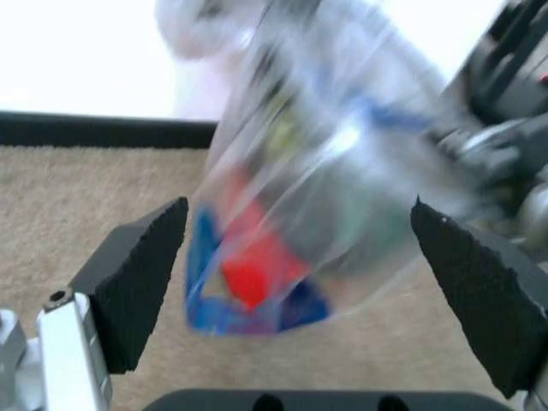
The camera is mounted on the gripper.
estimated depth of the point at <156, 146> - 0.525 meters
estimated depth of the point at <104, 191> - 0.459 meters
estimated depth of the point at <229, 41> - 0.395 meters
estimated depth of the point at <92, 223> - 0.429 meters
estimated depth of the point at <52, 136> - 0.456 meters
